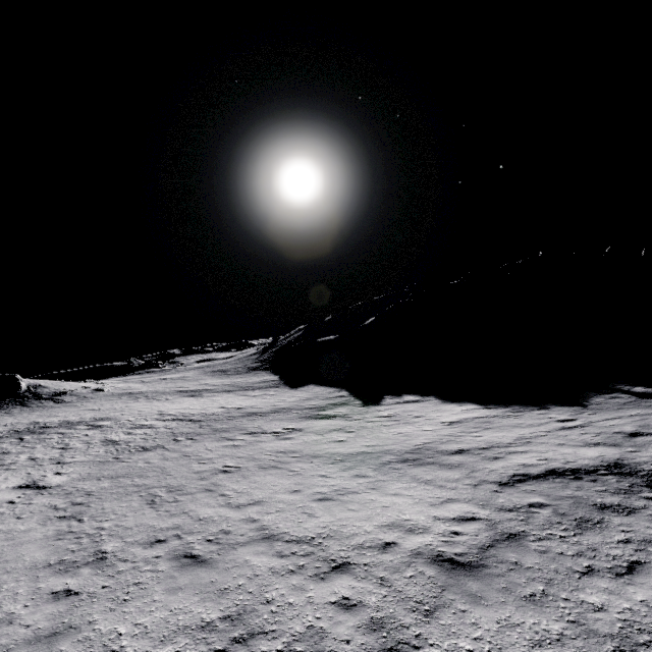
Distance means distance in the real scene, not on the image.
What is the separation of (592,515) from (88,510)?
569 inches

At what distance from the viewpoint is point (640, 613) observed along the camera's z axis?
17.8 ft

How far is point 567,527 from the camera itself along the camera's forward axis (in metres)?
7.86

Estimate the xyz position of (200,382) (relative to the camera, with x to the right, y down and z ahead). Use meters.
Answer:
(-18.73, 8.42, 48.53)

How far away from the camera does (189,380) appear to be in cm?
5147

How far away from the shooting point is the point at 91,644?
5559 mm

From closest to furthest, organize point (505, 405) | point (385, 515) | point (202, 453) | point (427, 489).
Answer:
point (385, 515) < point (427, 489) < point (202, 453) < point (505, 405)

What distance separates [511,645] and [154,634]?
5.94m

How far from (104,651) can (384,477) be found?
27.9 ft

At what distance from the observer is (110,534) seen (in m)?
8.95

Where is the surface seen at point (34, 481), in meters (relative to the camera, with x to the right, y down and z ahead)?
(-11.85, 6.31, 13.23)

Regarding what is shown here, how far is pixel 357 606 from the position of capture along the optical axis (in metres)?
6.02

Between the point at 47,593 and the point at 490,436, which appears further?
the point at 490,436

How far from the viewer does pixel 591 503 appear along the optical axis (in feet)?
28.2

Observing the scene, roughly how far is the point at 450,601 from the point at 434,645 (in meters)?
1.01

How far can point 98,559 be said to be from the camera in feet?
25.8

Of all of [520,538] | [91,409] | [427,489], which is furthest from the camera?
[91,409]

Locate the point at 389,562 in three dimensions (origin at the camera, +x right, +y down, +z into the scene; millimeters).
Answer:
(1396, 5194, 7148)

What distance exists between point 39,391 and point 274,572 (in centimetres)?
4457

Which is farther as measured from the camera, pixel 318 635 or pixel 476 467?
pixel 476 467

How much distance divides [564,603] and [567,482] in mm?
4995

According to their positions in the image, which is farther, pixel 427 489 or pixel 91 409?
pixel 91 409

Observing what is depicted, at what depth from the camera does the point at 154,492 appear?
11.6 meters
